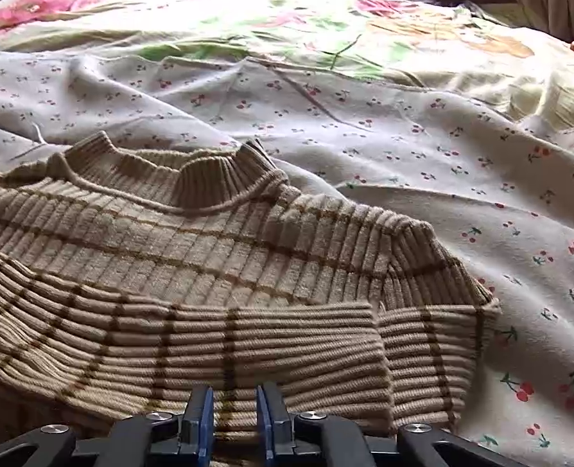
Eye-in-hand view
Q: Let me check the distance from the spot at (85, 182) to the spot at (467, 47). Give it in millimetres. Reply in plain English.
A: The spot at (85, 182) and the spot at (467, 47) are 581 mm apart.
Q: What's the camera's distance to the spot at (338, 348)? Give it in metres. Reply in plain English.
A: In this image, the depth of the spot at (338, 348) is roughly 0.187 m.
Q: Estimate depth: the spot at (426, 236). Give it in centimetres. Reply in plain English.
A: The estimated depth of the spot at (426, 236) from the camera is 24.7 cm.
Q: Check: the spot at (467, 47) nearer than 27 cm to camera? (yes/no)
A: No
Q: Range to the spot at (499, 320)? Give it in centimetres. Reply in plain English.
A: The spot at (499, 320) appears at a camera distance of 22.5 cm.
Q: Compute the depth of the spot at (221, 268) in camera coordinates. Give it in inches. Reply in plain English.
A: From where the picture was taken, the spot at (221, 268) is about 9.8 in away.
